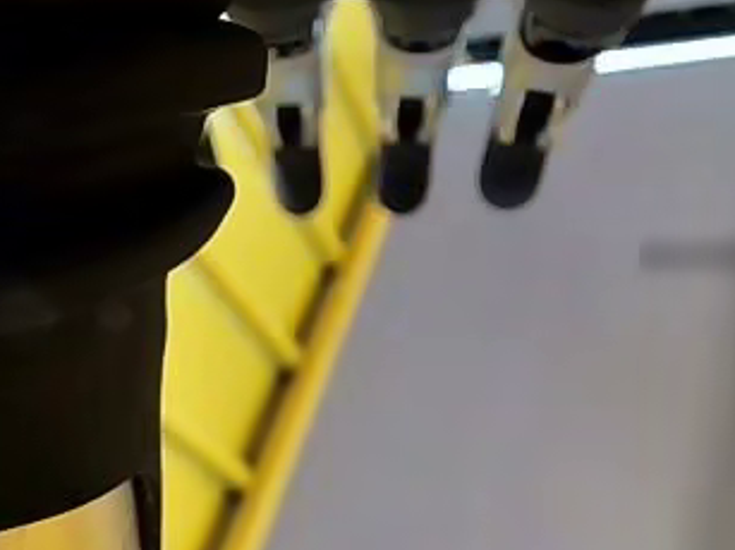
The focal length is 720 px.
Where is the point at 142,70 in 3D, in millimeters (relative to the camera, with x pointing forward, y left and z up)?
(57, 18, 16)

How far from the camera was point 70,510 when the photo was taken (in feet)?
0.23

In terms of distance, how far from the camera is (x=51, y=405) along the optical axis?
0.06m

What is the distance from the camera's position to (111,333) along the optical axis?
6.5cm

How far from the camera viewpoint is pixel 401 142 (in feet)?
0.57

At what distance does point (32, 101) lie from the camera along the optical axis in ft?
0.17

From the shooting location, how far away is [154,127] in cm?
6.0

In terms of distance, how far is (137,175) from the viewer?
6.1 centimetres

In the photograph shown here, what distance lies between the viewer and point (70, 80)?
0.171 feet

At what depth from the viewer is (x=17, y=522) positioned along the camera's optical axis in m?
0.07
